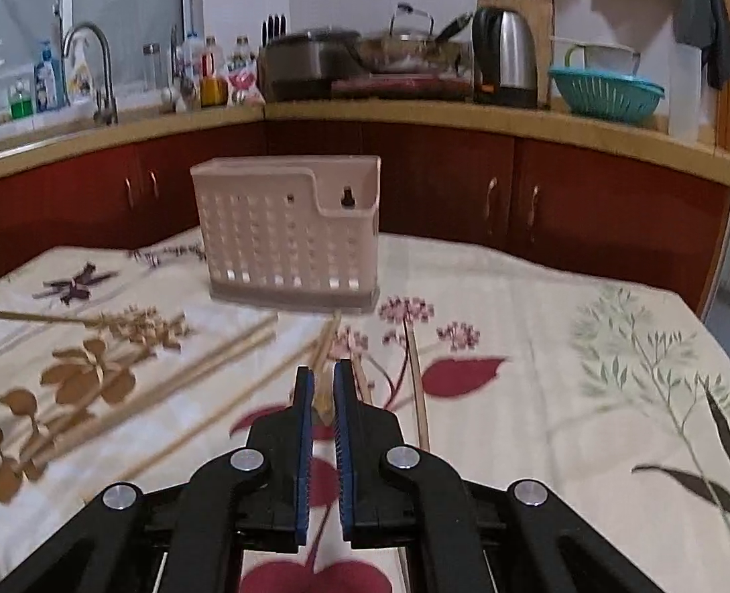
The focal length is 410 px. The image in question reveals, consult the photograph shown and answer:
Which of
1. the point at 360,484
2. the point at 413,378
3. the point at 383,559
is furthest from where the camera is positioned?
the point at 413,378

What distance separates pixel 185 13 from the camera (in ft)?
4.310

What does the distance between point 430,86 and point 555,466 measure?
35.87 inches

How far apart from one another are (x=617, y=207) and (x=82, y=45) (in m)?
1.649

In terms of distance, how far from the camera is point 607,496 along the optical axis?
0.211 m

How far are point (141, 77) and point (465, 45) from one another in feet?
4.056

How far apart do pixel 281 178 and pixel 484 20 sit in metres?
0.642

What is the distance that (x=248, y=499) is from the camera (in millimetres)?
67

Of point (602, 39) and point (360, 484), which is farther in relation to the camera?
point (602, 39)

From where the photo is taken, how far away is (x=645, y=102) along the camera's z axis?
672 millimetres

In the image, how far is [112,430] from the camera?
0.257m

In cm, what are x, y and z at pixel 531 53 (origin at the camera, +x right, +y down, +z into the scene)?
(37.3, -50.9, 72.0)

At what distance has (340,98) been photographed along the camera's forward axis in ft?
3.318

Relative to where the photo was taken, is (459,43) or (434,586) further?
(459,43)

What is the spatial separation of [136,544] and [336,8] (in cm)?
179.2

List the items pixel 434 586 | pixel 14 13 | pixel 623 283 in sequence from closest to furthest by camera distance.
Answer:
pixel 434 586 → pixel 623 283 → pixel 14 13

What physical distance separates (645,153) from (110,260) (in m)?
0.823

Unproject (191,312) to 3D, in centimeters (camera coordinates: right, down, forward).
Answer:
(-18.5, 1.9, 41.4)

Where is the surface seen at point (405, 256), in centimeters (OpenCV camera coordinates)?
(5.6, -5.5, 57.0)

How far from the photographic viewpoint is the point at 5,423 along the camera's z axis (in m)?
0.238

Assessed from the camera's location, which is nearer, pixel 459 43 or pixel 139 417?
pixel 139 417

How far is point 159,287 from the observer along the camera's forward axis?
1.529ft

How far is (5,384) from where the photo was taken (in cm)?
27.8
